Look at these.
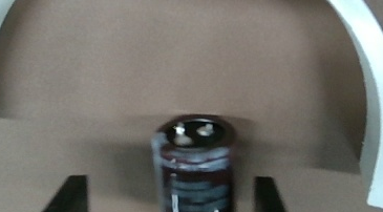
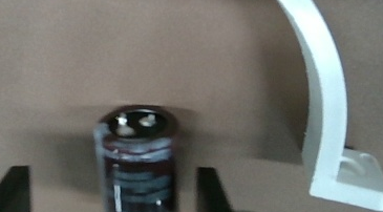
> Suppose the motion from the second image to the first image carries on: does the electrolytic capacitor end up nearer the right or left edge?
Right
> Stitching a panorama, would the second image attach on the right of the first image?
Yes
